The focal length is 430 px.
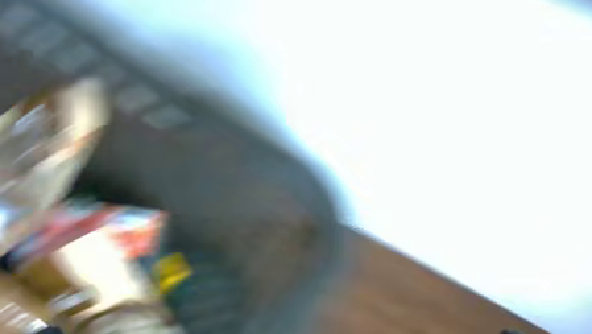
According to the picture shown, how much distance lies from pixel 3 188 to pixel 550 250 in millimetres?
606

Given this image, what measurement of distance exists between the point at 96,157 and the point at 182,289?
0.192 m

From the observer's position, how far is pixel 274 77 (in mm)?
522

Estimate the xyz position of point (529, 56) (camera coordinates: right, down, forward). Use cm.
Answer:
(19.9, -9.4, 37.6)

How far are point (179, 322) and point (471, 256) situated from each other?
15.73 inches

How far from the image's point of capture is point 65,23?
382 millimetres

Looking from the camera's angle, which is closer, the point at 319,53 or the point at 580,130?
the point at 580,130

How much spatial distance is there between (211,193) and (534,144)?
0.326 meters

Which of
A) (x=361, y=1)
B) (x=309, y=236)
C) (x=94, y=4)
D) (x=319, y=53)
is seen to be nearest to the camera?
(x=309, y=236)

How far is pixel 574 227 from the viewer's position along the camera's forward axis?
47.9 centimetres

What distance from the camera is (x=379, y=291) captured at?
1.986 feet

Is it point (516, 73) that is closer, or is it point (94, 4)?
point (516, 73)

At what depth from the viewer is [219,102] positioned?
0.363 m

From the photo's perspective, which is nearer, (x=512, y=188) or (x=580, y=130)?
(x=580, y=130)

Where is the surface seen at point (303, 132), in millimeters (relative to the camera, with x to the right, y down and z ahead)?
(10, -44, 569)

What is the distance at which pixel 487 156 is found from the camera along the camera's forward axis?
0.465m

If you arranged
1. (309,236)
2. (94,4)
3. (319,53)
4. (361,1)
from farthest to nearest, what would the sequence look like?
(94,4) > (319,53) > (361,1) > (309,236)

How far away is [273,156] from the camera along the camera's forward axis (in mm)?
352

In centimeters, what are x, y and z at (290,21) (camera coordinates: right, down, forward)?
(-0.6, -15.1, 45.8)

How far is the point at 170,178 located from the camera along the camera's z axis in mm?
461

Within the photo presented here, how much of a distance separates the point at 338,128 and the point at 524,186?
21.8 cm

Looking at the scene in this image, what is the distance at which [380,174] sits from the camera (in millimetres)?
561

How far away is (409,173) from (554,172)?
15.4 cm
